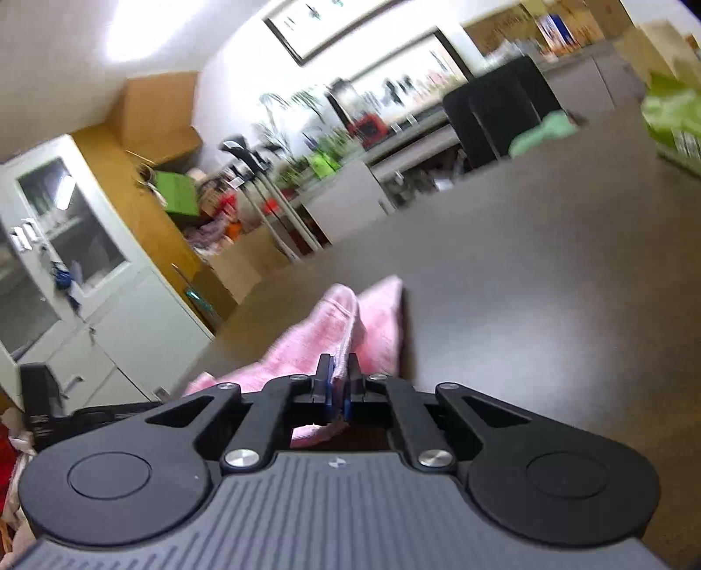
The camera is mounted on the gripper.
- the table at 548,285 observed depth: 0.20 meters
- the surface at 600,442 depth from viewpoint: 0.05 meters
